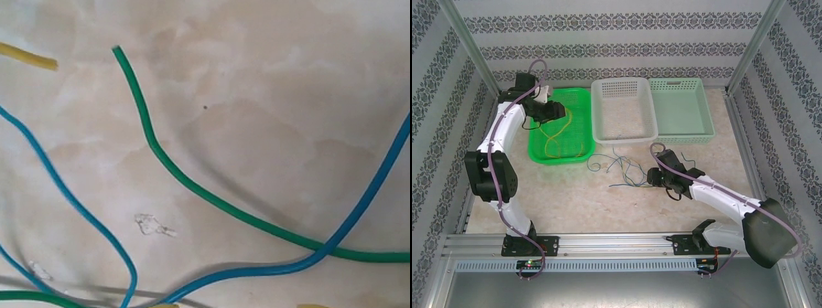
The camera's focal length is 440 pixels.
Range to pixel [99, 127]? [inches]
7 inches
In this picture, how far from the camera is pixel [43, 189]? [inches]
7 inches
Which one is deeper in the image, pixel [222, 50] or pixel [6, 276]?
Pixel [6, 276]
Kindly provide the distance between pixel [65, 188] and pixel [6, 276]. [inches]
2 inches
please estimate depth for pixel [118, 175]
[inches]
6 inches
Distance of pixel [65, 188] from the lens? [inches]
7 inches
